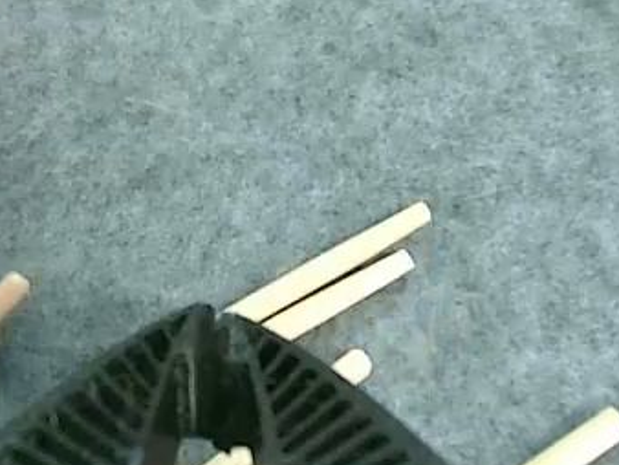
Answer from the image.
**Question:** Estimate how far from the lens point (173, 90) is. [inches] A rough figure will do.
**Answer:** 8in.

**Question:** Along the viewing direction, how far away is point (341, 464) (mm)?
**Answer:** 94mm.

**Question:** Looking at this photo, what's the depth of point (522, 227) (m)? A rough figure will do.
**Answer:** 0.18m.

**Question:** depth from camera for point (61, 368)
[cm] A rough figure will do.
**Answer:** 17cm.

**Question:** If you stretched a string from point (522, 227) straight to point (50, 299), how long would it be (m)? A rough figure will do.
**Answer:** 0.10m.

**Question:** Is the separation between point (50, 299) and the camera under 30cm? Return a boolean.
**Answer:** True

